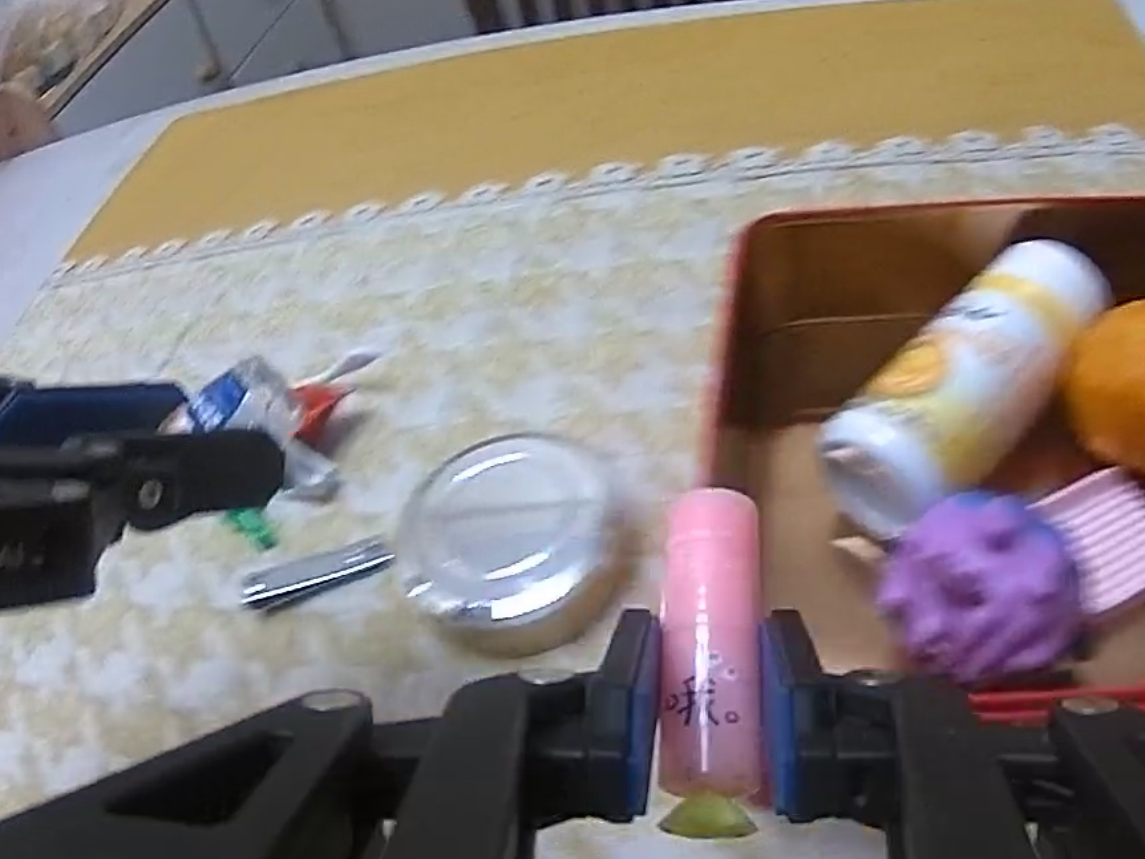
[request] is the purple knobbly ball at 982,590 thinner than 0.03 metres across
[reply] no
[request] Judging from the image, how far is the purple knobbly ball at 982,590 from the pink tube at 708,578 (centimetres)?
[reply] 11 centimetres
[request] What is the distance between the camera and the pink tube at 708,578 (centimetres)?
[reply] 14 centimetres
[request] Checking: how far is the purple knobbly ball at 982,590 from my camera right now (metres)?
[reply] 0.23 metres
